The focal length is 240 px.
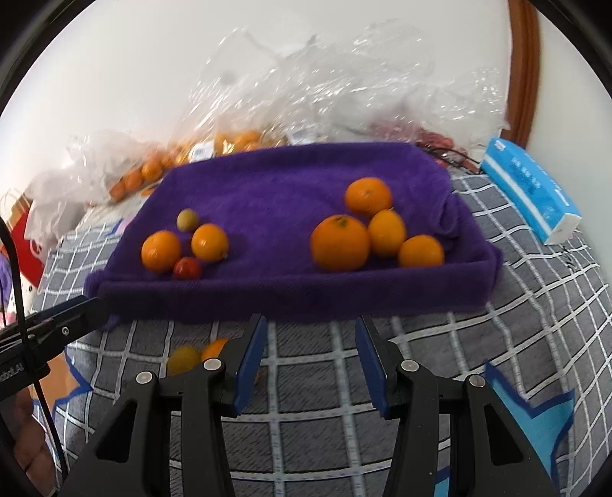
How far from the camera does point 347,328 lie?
15.2 cm

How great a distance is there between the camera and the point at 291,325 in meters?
0.156

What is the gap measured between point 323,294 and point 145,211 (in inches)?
8.70

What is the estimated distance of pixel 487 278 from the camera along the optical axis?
0.132 m

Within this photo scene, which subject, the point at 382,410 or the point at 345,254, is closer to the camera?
the point at 382,410

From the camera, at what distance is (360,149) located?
0.267 m

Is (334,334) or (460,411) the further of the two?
(334,334)

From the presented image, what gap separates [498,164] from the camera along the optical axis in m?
0.222

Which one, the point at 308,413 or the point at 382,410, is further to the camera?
the point at 308,413

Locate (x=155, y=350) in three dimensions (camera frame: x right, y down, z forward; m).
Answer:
(-0.119, 0.069, 0.144)

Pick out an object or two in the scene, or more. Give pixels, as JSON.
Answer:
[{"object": "blue tissue pack", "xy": [530, 189]}]

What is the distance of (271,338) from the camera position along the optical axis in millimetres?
151

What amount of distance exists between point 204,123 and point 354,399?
1.331 feet

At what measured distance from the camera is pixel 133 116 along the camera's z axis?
1.060 feet

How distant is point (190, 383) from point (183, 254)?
0.559 feet

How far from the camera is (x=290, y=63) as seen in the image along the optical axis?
270mm

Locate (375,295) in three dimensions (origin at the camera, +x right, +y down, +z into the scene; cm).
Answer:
(4.0, 2.1, 14.0)

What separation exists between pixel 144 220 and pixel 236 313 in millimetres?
165
